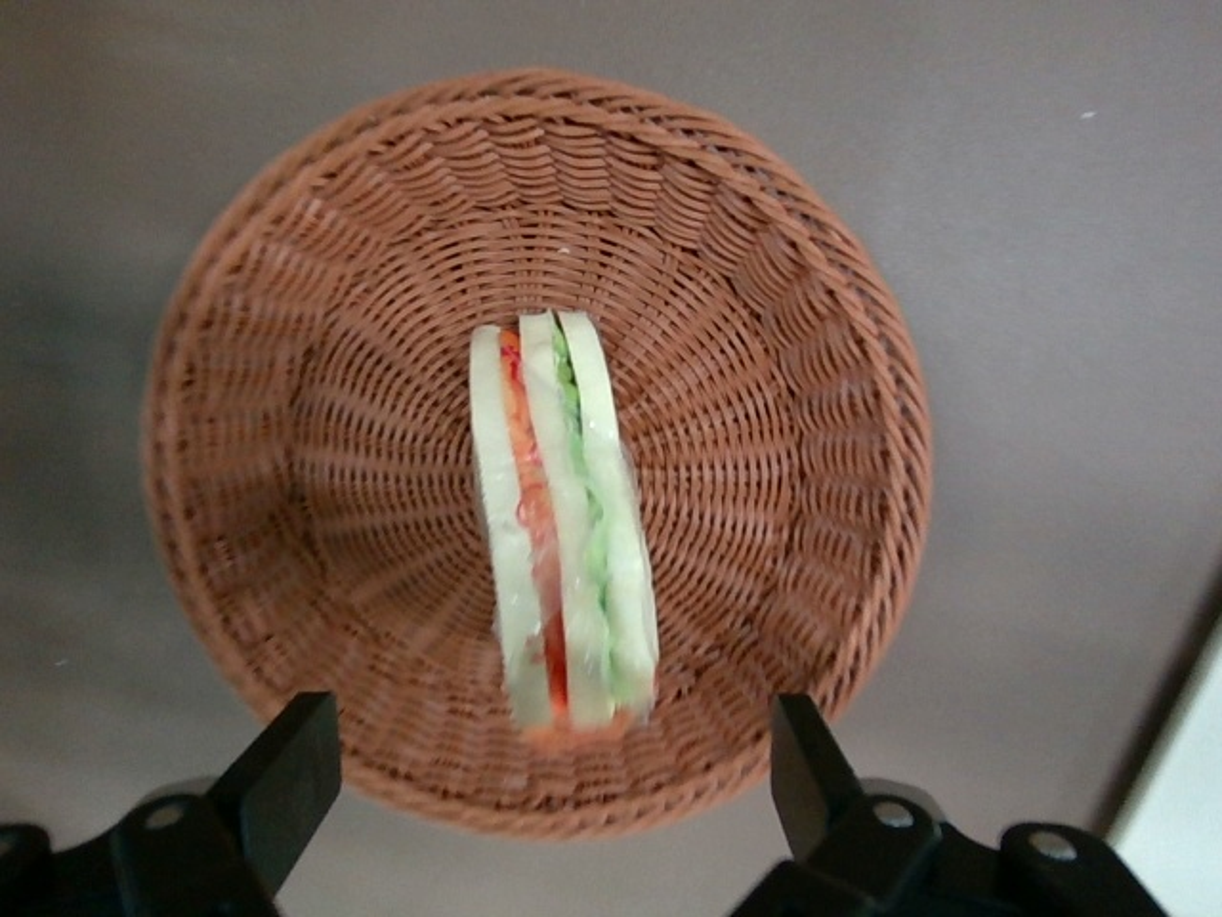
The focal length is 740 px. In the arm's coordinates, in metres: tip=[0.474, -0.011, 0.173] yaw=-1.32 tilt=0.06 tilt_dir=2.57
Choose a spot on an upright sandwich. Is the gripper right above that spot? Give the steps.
Upright sandwich: at (564, 526)
Going straight down, the gripper lands at: (584, 597)
Error right in the image ≈ -0.007 m
Error up in the image ≈ 0.018 m
Image right, in the arm's axes = (cos(yaw), sin(yaw)) = (cos(-1.32), sin(-1.32)) = (0.248, -0.969)
Image up, in the arm's axes = (-sin(yaw), cos(yaw)) = (0.969, 0.248)
Move = error right · image right + error up · image up = -0.007 · (0.248, -0.969) + 0.018 · (0.969, 0.248) = (0.016, 0.011) m
Goal = tip + move = (0.474, -0.011) + (0.016, 0.011) = (0.490, 0.000) m
Length of the move = √(0.016² + 0.011²) = 0.019 m
Lined up (within 0.02 m)? 0.019 < 0.02, so yes
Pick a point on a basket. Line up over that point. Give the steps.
Basket: at (287, 383)
Going straight down, the gripper lands at: (584, 597)
Error right in the image ≈ -0.131 m
Error up in the image ≈ 0.058 m
Image right, in the arm's axes = (cos(yaw), sin(yaw)) = (cos(-1.32), sin(-1.32)) = (0.248, -0.969)
Image up, in the arm's axes = (-sin(yaw), cos(yaw)) = (0.969, 0.248)
Move = error right · image right + error up · image up = -0.131 · (0.248, -0.969) + 0.058 · (0.969, 0.248) = (0.024, 0.141) m
Goal = tip + move = (0.474, -0.011) + (0.024, 0.141) = (0.498, 0.130) m
Length of the move = √(0.024² + 0.141²) = 0.143 m
Already lined up (within 0.02 m)? 0.143 ≥ 0.02, so no
